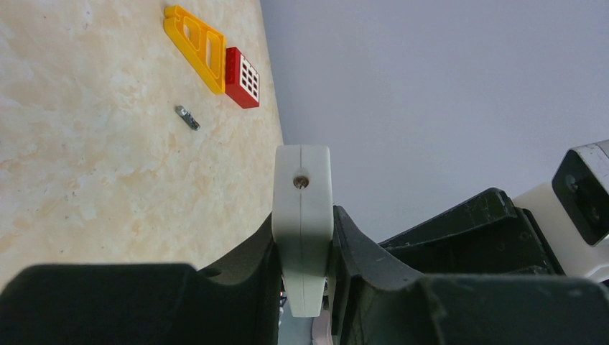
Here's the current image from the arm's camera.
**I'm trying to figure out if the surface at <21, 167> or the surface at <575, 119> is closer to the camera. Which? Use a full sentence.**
Of the surface at <21, 167> and the surface at <575, 119>, the lower depth value goes to the surface at <21, 167>.

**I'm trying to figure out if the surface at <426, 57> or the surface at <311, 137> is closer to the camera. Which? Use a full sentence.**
Of the surface at <426, 57> and the surface at <311, 137>, the lower depth value goes to the surface at <426, 57>.

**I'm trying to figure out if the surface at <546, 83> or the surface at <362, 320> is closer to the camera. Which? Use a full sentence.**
Of the surface at <546, 83> and the surface at <362, 320>, the lower depth value goes to the surface at <362, 320>.

